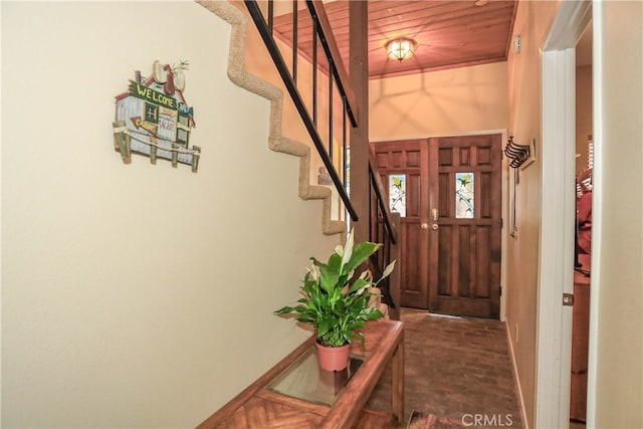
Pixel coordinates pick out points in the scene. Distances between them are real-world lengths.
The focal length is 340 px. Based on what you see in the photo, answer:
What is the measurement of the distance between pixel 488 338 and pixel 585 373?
1.45 m

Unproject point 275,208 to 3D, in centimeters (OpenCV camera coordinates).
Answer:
(-20, -3, 149)

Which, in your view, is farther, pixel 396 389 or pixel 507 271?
pixel 507 271

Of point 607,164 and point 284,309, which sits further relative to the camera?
point 284,309

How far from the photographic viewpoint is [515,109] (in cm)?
297

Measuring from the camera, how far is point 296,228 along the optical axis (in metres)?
1.64

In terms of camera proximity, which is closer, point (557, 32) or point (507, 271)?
point (557, 32)

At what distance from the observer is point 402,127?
14.1 feet

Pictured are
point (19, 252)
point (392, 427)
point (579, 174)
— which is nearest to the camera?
point (19, 252)

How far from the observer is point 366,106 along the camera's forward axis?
6.79 feet

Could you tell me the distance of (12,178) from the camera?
2.26 ft

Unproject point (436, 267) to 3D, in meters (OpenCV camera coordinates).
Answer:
(1.40, 0.65, 4.14)

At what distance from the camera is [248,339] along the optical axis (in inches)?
53.3

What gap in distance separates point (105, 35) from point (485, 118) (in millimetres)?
3959

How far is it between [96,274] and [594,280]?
1245 millimetres

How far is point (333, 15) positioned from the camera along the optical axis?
2990 millimetres

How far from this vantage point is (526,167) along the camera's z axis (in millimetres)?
2176

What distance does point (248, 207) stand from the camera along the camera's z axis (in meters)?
1.34

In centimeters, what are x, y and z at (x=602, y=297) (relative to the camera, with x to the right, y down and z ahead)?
(68, 20, 82)

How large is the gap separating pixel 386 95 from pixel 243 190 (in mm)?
3578

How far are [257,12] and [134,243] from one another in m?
0.89

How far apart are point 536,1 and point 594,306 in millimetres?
1763

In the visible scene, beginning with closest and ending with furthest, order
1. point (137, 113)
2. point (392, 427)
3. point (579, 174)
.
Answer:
point (137, 113) → point (392, 427) → point (579, 174)
